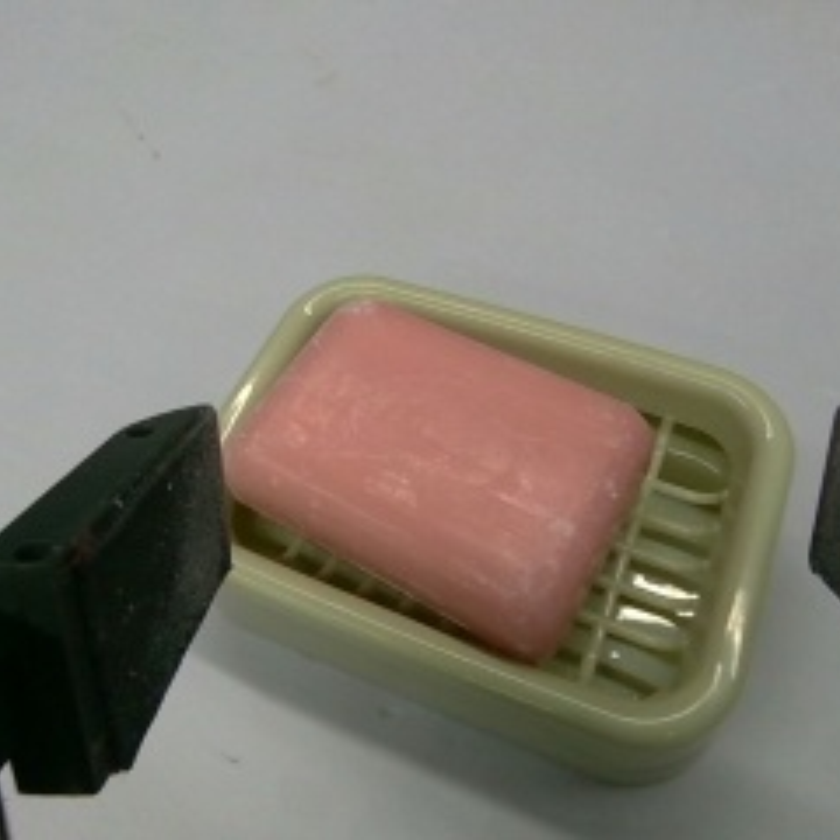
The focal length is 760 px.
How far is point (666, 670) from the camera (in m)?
0.150
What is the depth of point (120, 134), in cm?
28.5
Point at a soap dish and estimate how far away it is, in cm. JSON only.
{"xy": [621, 705], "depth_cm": 13.4}
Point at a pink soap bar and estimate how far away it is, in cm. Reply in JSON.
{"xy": [439, 460], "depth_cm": 14.6}
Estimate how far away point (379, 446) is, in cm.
14.9
